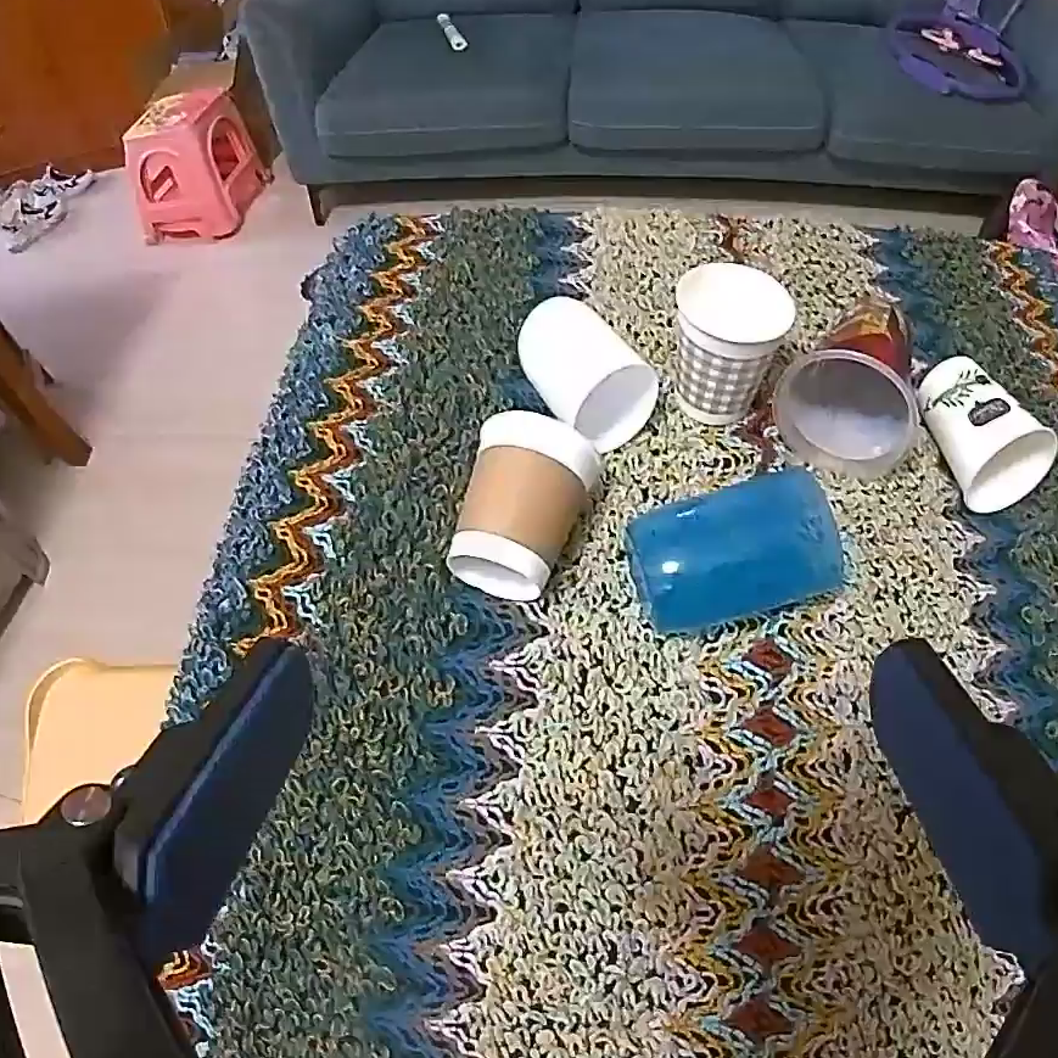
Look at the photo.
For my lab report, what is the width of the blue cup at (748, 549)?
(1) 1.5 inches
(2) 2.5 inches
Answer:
2
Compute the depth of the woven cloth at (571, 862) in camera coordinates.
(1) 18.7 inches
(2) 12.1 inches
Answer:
2
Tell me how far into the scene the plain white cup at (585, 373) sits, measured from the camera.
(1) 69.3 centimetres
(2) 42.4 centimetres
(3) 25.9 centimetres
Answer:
2
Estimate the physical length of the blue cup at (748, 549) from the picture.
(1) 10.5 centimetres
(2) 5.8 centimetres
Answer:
1
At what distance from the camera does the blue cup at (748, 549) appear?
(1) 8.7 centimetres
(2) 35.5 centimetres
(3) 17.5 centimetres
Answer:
2
